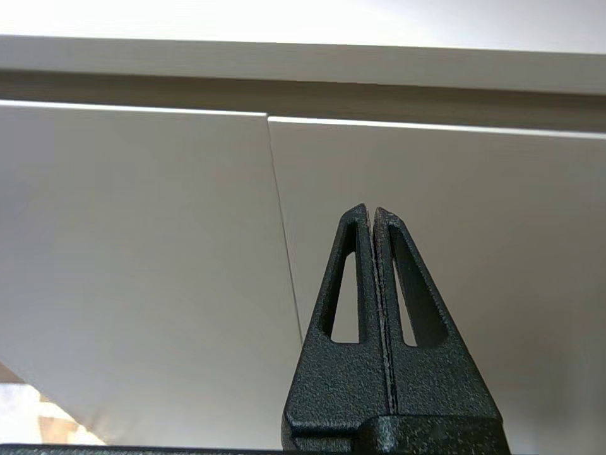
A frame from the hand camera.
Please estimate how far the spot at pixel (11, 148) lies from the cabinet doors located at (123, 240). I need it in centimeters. Roughly 11.2 centimeters in a straight line.
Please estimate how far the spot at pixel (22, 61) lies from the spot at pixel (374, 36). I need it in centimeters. Roughly 24.2 centimeters in a straight line.
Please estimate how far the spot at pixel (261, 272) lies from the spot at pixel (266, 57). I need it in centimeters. Roughly 20.3 centimeters in a straight line.
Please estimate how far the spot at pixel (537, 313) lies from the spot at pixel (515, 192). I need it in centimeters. Roughly 15.1 centimeters in a straight line.
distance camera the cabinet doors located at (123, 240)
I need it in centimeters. That's 40.0 centimeters.
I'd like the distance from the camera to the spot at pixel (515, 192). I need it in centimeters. Maybe 27.9 centimeters.
